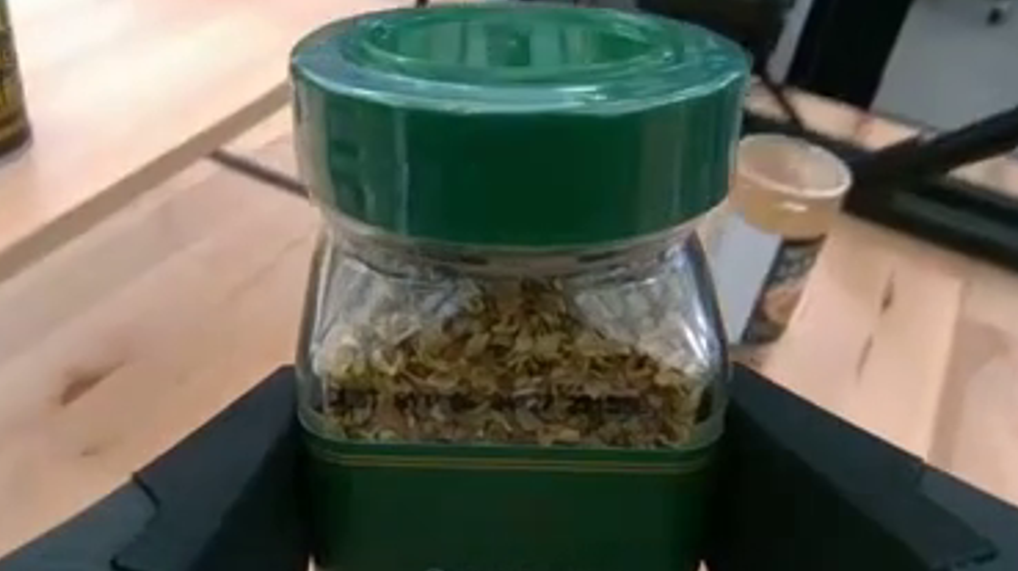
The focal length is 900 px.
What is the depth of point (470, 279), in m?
0.078
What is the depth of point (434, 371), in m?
0.079
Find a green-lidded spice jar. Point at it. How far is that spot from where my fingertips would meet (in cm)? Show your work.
Where the fingertips would meet: at (487, 406), depth ≈ 11.0 cm
Green-lidded spice jar: at (514, 266), depth ≈ 7.5 cm
Ahead = object depth - fingertip depth = 7.5 - 11.0 = -3.5 cm
Right of the fingertips ≈ -0.1 cm
Down from the fingertips ≈ -1.8 cm
Total distance = sqrt(ahead^2 + right^2 + down^2) = sqrt((-3.5)^2 + (-0.1)^2 + (-1.8)^2) = 3.9 cm
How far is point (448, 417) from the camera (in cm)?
8.0
